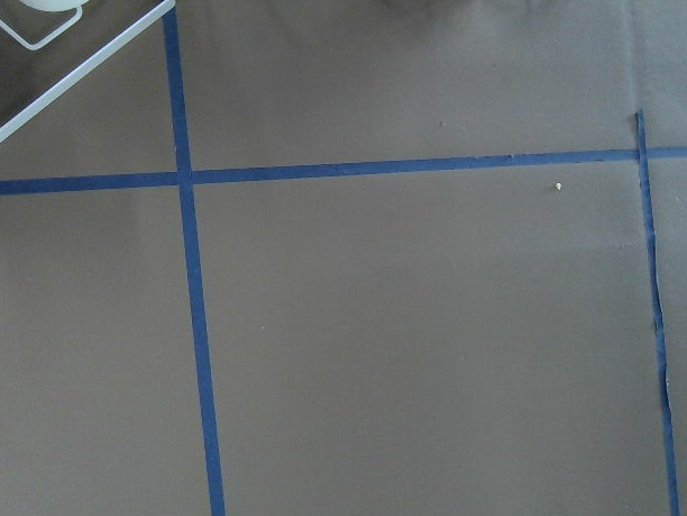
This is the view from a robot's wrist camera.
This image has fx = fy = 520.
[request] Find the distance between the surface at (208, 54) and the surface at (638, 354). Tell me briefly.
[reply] A string stretched from the surface at (208, 54) to the surface at (638, 354) would measure 0.446 m.
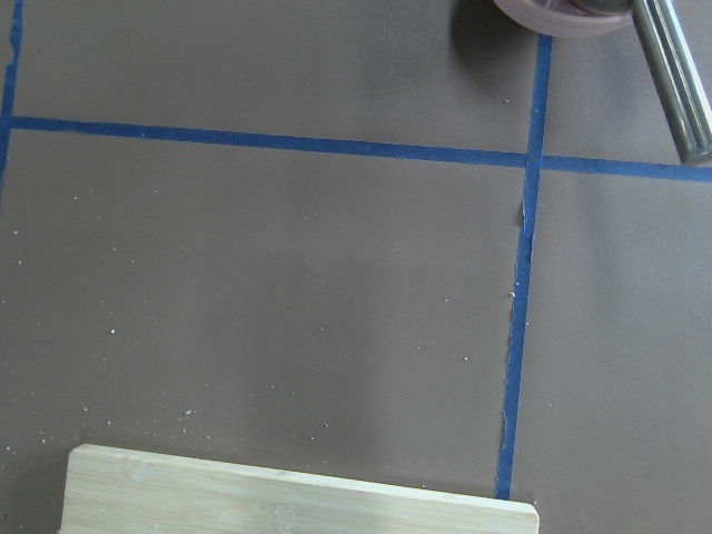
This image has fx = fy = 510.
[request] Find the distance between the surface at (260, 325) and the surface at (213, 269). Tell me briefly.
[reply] A string stretched from the surface at (260, 325) to the surface at (213, 269) would measure 0.055 m.
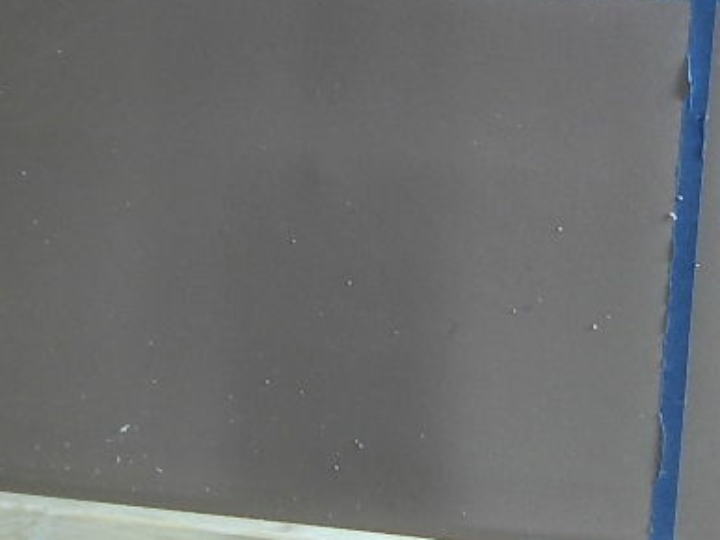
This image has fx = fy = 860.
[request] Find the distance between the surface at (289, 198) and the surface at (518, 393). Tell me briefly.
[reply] A string stretched from the surface at (289, 198) to the surface at (518, 393) would measure 0.128 m.
